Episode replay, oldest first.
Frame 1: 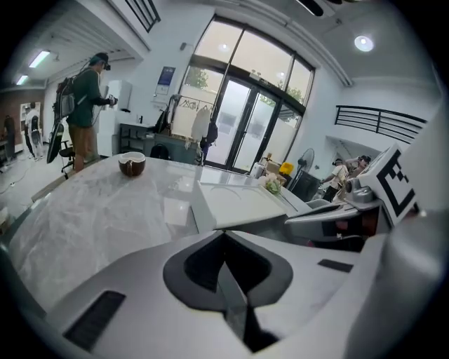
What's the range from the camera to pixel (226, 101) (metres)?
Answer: Around 2.30 m.
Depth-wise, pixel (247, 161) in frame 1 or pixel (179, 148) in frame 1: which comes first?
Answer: Pixel (179, 148) in frame 1.
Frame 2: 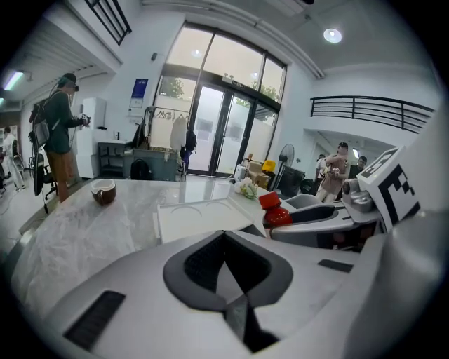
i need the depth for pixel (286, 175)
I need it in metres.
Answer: Around 2.96 m.
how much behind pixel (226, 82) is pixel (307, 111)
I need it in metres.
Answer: Around 0.72 m.
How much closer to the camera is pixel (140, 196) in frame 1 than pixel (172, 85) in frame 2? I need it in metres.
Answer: 1.66 m.
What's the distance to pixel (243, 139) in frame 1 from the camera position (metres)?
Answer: Around 2.76 m.
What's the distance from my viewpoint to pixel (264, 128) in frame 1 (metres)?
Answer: Around 2.71 m.
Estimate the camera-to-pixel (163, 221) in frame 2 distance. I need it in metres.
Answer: Around 0.21 m.
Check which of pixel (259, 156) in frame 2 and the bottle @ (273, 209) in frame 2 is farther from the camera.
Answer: Pixel (259, 156) in frame 2.
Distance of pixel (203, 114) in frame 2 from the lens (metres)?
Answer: Around 2.42 m.
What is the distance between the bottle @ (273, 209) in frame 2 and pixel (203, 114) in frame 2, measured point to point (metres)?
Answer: Around 2.89 m.
